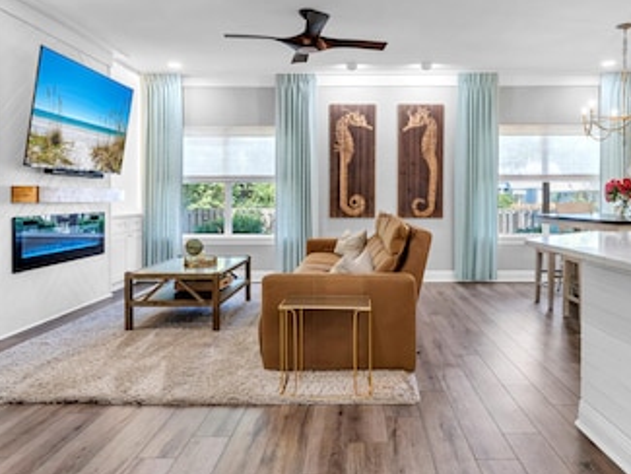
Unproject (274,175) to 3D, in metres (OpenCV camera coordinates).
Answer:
(-0.49, -0.81, 7.11)

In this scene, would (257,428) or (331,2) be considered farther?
(331,2)

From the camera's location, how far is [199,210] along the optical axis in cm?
733

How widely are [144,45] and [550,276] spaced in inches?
187

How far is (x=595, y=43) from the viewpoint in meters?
5.23

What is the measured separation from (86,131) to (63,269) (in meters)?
1.30

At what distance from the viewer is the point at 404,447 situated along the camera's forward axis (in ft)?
8.03

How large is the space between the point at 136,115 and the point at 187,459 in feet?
18.0

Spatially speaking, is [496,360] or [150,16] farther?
[150,16]

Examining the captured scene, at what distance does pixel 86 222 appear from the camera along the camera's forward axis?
222 inches

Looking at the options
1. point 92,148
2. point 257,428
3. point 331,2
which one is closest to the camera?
point 257,428

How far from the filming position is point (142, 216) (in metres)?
7.11

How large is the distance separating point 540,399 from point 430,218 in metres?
4.07

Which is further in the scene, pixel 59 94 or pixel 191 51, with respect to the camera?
pixel 191 51

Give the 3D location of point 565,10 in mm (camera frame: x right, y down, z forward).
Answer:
(2142, -1933, 4320)

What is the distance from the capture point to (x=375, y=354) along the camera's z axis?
3457 millimetres

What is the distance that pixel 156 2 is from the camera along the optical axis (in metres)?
4.49

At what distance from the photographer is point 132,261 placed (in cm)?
707

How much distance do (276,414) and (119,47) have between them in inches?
182

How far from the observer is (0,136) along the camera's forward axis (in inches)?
174

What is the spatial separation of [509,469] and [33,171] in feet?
14.3

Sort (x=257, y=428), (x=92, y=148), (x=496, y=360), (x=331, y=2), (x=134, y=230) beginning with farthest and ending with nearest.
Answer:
(x=134, y=230) > (x=92, y=148) > (x=331, y=2) > (x=496, y=360) > (x=257, y=428)

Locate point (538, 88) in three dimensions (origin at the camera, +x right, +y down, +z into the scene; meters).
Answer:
(2.89, -1.92, 6.62)
